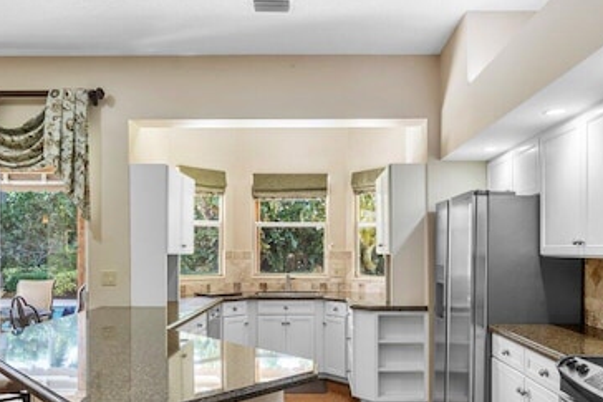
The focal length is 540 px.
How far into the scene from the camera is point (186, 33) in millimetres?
4040

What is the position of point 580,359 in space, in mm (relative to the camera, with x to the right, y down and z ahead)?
(1152, 661, 2234)

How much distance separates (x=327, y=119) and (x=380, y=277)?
2.03 m

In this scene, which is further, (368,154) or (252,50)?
(368,154)

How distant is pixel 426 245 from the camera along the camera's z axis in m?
4.50

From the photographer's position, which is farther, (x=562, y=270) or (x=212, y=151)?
(x=212, y=151)

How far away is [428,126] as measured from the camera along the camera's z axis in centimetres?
452

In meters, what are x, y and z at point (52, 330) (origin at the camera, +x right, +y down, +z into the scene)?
(-1.47, 0.76, 3.08)

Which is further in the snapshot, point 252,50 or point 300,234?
point 300,234

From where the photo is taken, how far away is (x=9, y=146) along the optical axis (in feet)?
14.0

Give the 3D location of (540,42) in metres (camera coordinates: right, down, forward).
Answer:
(1.10, -0.72, 2.63)

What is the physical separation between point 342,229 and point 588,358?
3.96 metres

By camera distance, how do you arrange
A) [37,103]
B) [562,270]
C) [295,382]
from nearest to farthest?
[295,382]
[562,270]
[37,103]

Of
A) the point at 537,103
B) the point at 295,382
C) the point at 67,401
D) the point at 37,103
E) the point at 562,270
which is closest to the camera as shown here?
the point at 67,401

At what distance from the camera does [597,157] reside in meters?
2.79

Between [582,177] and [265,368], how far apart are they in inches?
78.0

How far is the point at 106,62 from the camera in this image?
448 cm

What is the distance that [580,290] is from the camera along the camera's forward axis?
3.38m

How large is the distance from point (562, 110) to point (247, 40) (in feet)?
7.49

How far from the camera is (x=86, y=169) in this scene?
432cm

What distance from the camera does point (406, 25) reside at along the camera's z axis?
3.96 metres

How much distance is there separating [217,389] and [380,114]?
10.6 ft

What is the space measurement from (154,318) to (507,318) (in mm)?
2256
